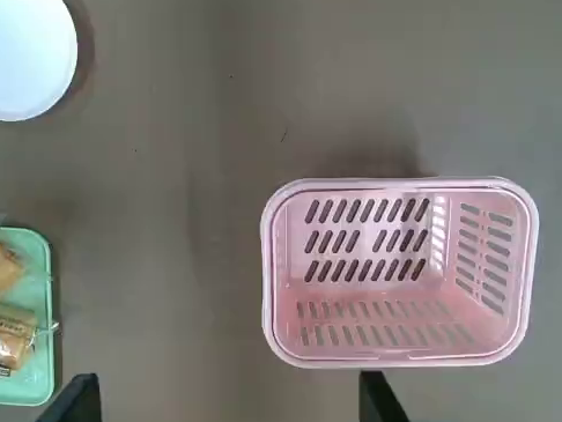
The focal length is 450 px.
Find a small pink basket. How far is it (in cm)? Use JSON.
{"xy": [391, 273], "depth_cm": 61.0}
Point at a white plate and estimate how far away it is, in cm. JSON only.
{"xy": [0, 28], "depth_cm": 55.1}
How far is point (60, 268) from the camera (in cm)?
61.9
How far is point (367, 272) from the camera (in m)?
0.610
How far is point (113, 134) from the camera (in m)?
0.580
